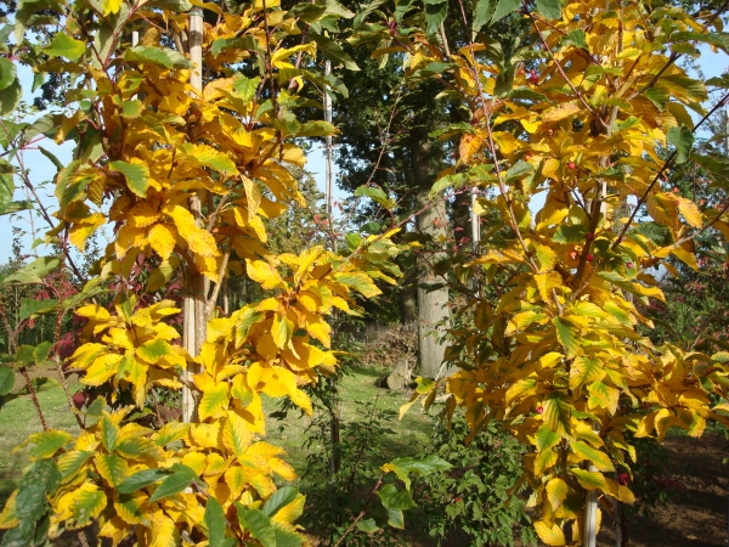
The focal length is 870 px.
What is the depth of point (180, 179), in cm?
125.5
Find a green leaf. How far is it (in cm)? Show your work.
Pixel: (35, 495)
Edges: (26, 543), (49, 458)
Size in the image = √((49 − 26)² + (543 − 458)²) = 88 px
True size ≈ 10.1 cm
Depth = focal length × true size ÷ size in the image = 870 × 10.1 ÷ 88 = 99.9 cm
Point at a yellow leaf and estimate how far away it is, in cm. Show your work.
Pixel: (192, 232)
Edges: (170, 207), (213, 255)
Size in the image = √((213 − 170)² + (255 − 207)²) = 64 px
True size ≈ 8.9 cm
Depth = focal length × true size ÷ size in the image = 870 × 8.9 ÷ 64 = 121.0 cm
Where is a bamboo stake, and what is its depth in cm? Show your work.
Pixel: (190, 274)
Edges: (190, 419), (197, 7)
Size in the image = √((197 − 190)² + (419 − 7)²) = 412 px
True size ≈ 63.5 cm
Depth = focal length × true size ÷ size in the image = 870 × 63.5 ÷ 412 = 134.1 cm
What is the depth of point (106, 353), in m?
1.19
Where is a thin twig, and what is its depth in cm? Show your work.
Pixel: (661, 172)
Edges: (610, 246), (727, 94)
Size in the image = √((727 − 610)² + (246 − 94)²) = 192 px
True size ≈ 29.1 cm
Depth = focal length × true size ÷ size in the image = 870 × 29.1 ÷ 192 = 131.9 cm
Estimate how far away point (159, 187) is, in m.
1.19
